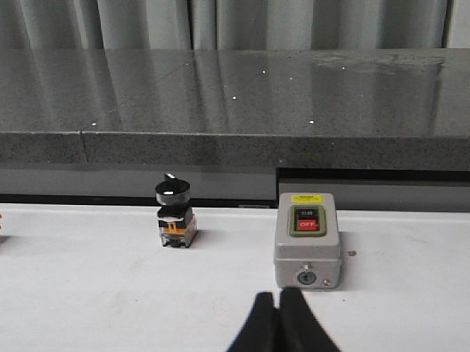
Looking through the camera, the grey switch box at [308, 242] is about 15.0 inches away.
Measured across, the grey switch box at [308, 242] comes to 2.2 inches.
